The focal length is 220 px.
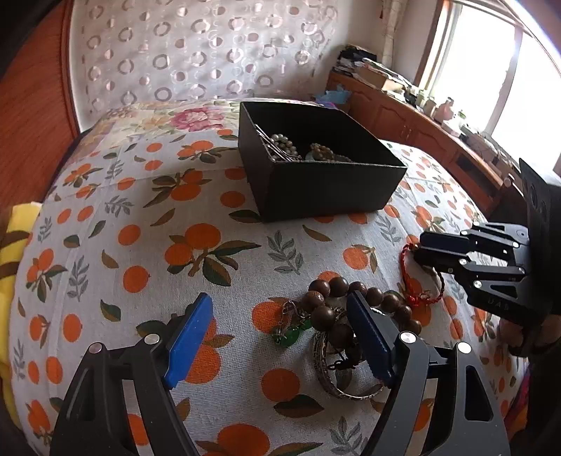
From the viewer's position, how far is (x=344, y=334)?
0.324 ft

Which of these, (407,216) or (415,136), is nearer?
(407,216)

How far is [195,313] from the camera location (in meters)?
0.091

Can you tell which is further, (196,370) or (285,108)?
(285,108)

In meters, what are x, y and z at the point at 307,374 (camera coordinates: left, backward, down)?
(-0.015, -0.105, 0.077)

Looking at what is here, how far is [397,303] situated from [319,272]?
6.1 cm

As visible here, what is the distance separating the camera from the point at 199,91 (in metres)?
1.493

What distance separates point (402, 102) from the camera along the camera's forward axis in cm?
115.0

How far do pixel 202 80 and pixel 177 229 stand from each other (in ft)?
6.424

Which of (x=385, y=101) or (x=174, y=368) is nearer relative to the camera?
(x=174, y=368)

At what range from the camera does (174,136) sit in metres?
0.233

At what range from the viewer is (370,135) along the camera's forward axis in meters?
0.192

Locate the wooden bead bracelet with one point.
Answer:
(337, 311)

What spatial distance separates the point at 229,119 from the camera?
885 millimetres

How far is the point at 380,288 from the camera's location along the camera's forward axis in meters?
0.148

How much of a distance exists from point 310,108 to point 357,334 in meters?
0.231

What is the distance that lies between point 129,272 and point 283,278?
10.9 cm

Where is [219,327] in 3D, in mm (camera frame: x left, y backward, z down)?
(35, -114, 51)

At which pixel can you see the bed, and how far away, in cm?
[116, 246], 13.1 cm
